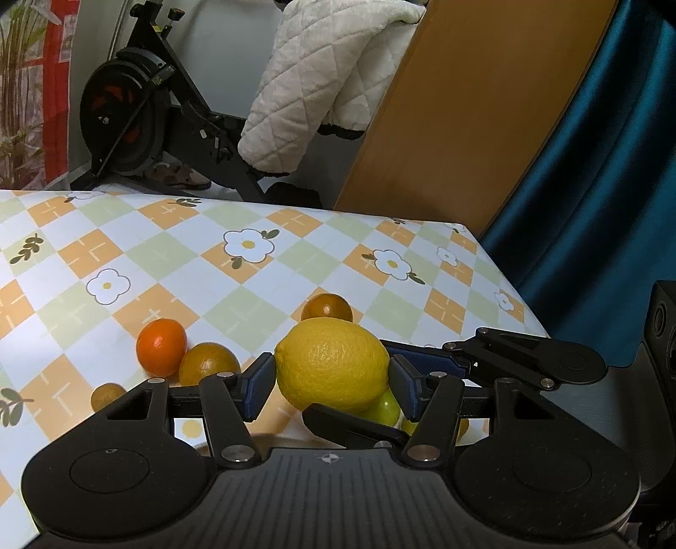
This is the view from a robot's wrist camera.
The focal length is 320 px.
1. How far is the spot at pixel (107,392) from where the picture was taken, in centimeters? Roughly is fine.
16 cm.
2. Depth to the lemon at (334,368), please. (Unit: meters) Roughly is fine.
0.14 m.
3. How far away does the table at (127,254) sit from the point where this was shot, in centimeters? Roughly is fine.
26 cm.
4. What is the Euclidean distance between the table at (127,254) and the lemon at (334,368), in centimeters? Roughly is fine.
24 cm.
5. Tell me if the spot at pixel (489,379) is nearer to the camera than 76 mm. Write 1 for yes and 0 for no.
0
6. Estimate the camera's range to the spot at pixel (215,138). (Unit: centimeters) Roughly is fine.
80 cm.
